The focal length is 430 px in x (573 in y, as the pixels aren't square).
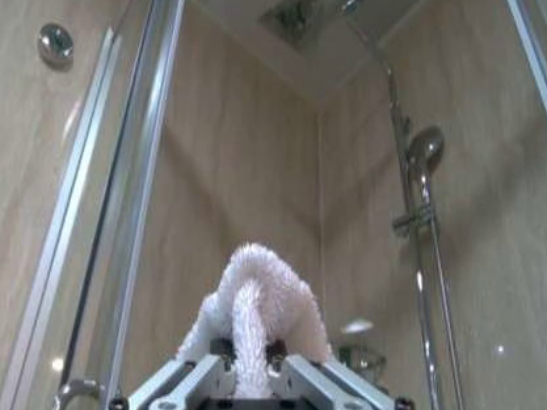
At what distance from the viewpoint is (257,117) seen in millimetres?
1574

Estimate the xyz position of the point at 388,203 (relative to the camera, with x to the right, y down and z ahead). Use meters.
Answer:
(0.357, -0.002, 1.378)

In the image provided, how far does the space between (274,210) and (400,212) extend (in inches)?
15.69

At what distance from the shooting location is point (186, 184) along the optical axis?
4.064 feet

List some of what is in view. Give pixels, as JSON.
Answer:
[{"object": "towel", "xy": [253, 284]}]

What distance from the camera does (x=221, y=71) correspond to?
1515 millimetres

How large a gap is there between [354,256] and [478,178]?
40.8cm

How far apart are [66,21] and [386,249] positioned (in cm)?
105.7

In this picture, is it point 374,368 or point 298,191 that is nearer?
point 374,368

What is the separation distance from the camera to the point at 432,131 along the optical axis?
4.281 ft

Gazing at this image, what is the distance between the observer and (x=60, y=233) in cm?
88.9

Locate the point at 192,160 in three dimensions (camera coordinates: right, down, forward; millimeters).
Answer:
(-247, -101, 1281)

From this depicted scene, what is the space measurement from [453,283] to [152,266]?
75.5 centimetres

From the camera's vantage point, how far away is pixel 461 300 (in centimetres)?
108.9

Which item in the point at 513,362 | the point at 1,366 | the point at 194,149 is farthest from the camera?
the point at 194,149

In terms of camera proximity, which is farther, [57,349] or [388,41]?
[388,41]

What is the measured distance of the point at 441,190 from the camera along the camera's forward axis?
123.8cm

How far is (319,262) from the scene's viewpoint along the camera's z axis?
152.8 cm
